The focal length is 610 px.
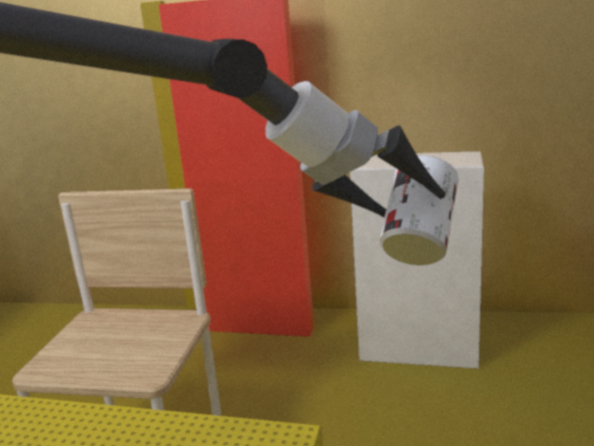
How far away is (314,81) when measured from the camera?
8.098 ft

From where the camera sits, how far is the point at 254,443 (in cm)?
69.2

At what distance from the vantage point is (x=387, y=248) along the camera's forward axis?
70.2cm

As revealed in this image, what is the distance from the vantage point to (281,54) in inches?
86.50

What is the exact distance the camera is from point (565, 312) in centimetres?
261.9

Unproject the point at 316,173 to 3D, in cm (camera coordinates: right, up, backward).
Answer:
(2.0, 5.3, -66.8)

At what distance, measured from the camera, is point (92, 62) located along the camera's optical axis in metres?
0.53

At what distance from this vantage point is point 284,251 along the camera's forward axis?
8.088ft

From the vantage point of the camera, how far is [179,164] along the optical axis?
2.65 metres

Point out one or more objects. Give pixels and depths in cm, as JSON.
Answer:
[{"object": "can", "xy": [420, 215], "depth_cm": 67.2}]

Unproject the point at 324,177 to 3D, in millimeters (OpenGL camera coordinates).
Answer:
(29, 49, -670)
